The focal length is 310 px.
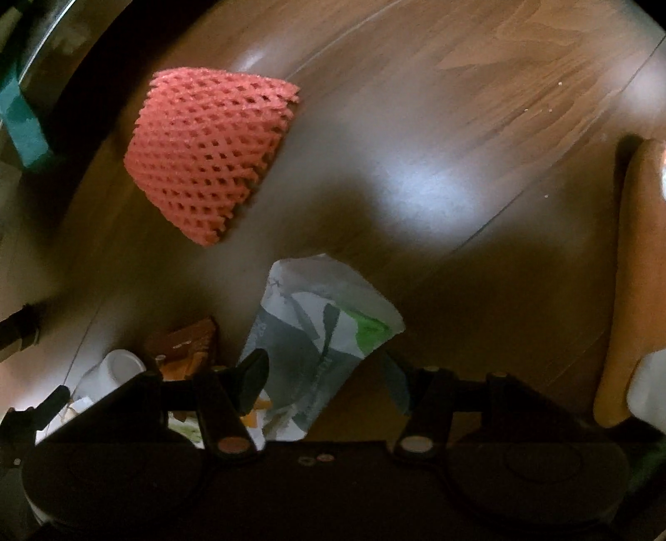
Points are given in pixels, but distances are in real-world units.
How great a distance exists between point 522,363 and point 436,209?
0.127 meters

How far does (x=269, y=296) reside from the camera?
16.7 centimetres

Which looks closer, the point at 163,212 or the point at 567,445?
the point at 567,445

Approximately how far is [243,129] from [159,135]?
0.163 ft

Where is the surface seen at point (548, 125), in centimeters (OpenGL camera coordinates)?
(13.8, 9.9, -13.8)

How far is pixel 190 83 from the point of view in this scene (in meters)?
0.128

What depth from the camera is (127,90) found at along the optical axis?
0.494 feet

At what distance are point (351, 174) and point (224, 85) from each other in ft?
0.278

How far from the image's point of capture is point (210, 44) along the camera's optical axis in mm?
141

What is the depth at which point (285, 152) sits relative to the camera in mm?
159

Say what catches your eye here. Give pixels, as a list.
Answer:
- crumpled wrapper (321, 337)

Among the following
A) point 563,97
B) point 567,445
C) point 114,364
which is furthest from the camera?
point 114,364

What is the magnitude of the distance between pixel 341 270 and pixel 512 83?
159mm

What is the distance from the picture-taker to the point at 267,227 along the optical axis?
17.2 centimetres

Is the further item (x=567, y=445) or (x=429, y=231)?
(x=429, y=231)

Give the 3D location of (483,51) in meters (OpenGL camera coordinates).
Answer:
(0.094, 0.140, -0.130)

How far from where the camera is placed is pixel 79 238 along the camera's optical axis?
18.5 centimetres

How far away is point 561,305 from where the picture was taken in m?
0.170
